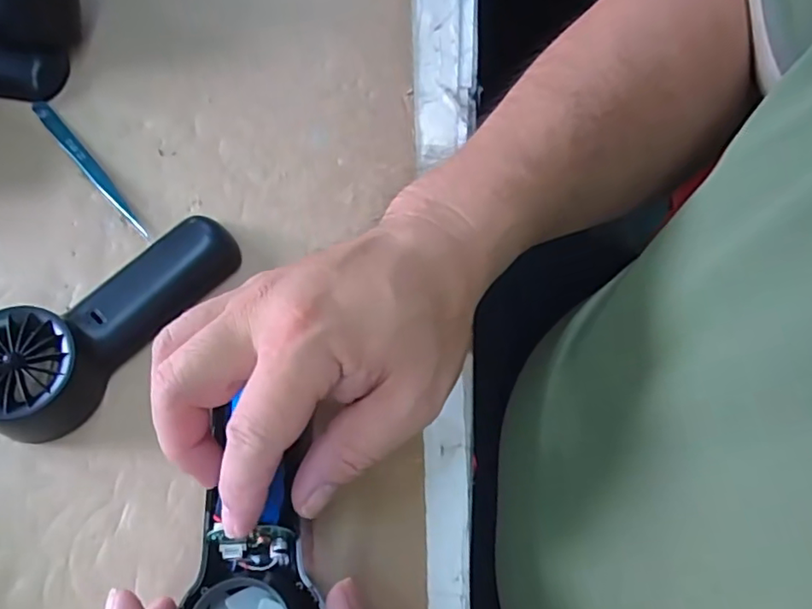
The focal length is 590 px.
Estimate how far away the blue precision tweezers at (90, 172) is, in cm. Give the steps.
Edge pixels: (36, 102), (149, 238)
Physical span parallel to the image plane ≈ 10.2 cm
Span in pixels = √((149 - 36)² + (238 - 102)²) = 177 px
Depth = focal length × physical span / span in pixels = 590 × 10.2 / 177 = 34.0 cm
